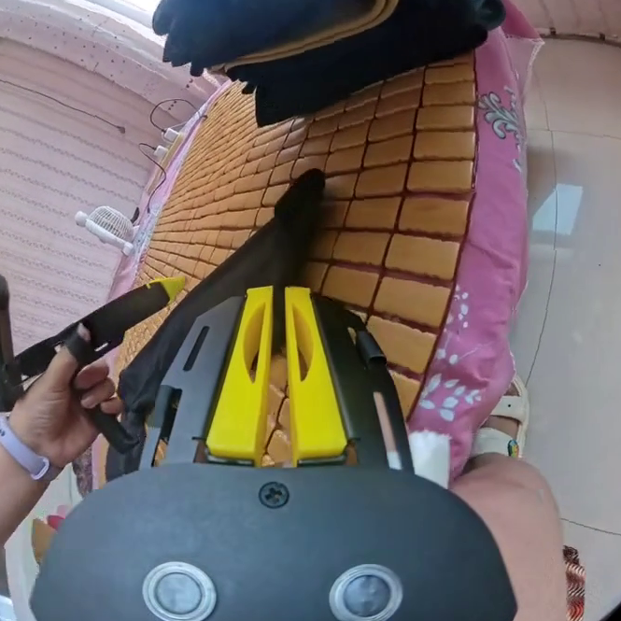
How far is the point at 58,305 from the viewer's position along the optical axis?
123.8 centimetres

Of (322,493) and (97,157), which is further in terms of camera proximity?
(97,157)

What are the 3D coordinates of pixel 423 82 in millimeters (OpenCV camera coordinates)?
(93, -168, 142)

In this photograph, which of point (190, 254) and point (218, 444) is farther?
point (190, 254)

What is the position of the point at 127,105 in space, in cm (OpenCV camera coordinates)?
(-122.4, -141.0, 114.8)

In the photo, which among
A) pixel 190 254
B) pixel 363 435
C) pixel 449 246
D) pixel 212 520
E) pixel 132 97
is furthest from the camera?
pixel 132 97

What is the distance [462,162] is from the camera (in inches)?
4.82

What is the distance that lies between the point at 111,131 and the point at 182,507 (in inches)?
83.11

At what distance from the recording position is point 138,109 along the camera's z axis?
1.22 metres

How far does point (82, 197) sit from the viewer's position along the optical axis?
1.18 meters

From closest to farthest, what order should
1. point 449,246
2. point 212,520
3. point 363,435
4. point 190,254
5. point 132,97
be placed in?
1. point 212,520
2. point 363,435
3. point 449,246
4. point 190,254
5. point 132,97

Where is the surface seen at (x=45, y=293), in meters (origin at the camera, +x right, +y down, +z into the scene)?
(-1.743, -0.071, 1.155)

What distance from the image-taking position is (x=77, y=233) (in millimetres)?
1222

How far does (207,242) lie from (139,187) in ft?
5.50

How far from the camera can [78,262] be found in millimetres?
1281

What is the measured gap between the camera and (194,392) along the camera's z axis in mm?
69

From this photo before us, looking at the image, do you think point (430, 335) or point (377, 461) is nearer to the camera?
point (377, 461)

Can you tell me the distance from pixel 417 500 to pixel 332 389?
1.50 inches

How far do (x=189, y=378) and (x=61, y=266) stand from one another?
1971mm

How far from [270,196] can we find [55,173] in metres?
1.89

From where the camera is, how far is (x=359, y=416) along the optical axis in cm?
7.0

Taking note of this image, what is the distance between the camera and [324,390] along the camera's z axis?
7.6 cm

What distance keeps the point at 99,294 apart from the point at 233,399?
1.98 metres
